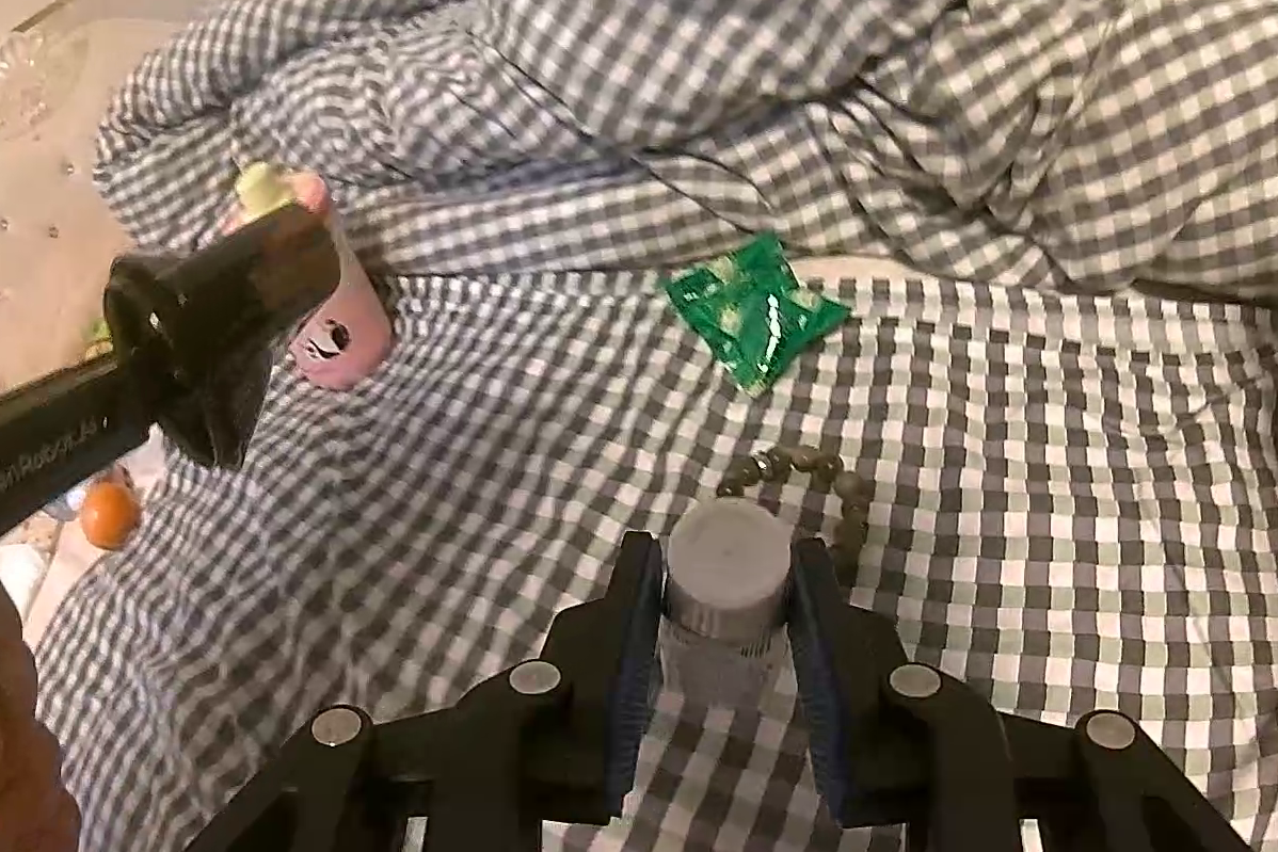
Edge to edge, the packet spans 2.3 inches.
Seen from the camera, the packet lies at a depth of 13.1 inches.
